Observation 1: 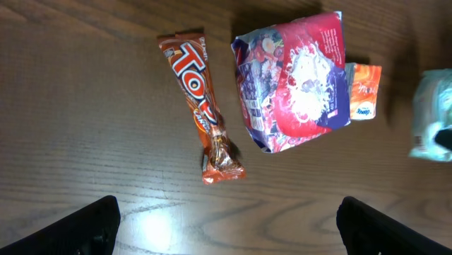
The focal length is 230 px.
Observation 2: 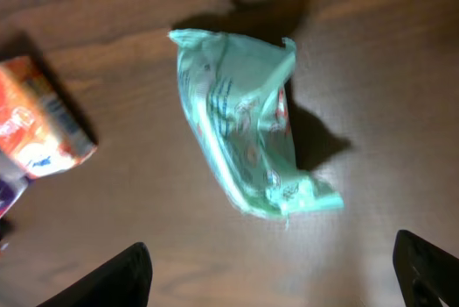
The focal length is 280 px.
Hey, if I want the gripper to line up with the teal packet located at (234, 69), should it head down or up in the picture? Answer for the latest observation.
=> up
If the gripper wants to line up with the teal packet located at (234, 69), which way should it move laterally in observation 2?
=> left
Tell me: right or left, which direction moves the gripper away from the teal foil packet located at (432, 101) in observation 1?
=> left
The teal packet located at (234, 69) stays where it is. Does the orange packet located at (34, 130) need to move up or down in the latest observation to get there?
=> up
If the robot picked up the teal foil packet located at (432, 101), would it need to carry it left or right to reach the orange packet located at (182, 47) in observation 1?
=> left
